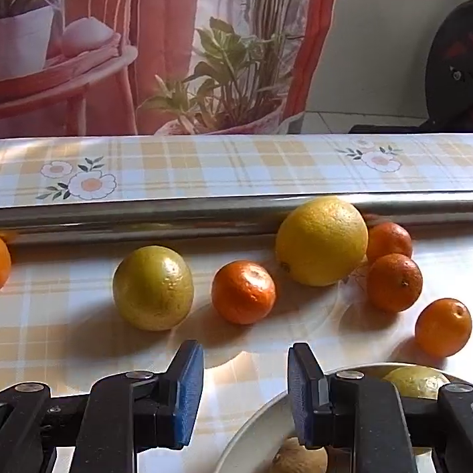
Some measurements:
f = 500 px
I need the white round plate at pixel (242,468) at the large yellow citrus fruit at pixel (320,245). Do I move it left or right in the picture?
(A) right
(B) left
A
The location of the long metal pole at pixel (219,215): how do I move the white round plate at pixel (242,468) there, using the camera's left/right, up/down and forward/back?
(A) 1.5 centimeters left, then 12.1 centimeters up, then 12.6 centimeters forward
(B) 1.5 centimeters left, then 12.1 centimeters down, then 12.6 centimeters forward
A
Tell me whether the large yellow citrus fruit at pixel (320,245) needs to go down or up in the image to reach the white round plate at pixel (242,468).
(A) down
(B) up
A
